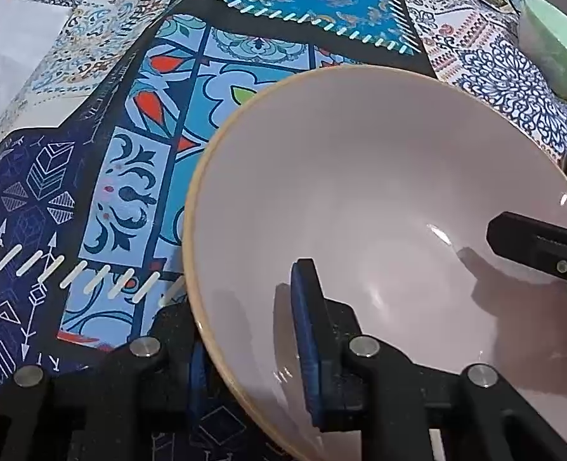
I'm wondering how far the bowl located at <391, 220> is from point <215, 417>. Answer in centimeters. Answer in JSON. Answer: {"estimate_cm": 10.5}
I'm wondering how far point <82, 333> is from point <386, 137>. Answer in centimeters. Answer in JSON. Answer: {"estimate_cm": 14.2}
I'm wondering how far point <209, 80> is from point <225, 246>. Answer in centimeters. Answer in JSON. Answer: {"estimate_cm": 12.3}
I'm wondering how far point <539, 71> is from point <260, 347>. Answer in centimeters. Answer in JSON. Answer: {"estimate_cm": 33.3}
Which has the lower depth value, the bowl located at <391, 220> or point <82, 333>? Answer in JSON. Answer: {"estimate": "point <82, 333>"}
What is the distance between the camera and point <539, 71> (centimeters)? Answer in JSON. Answer: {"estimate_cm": 27.1}
Work out how far point <260, 347> is from the camera's viewpoint. Answer in centimeters. Answer in JSON. Answer: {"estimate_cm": 10.7}
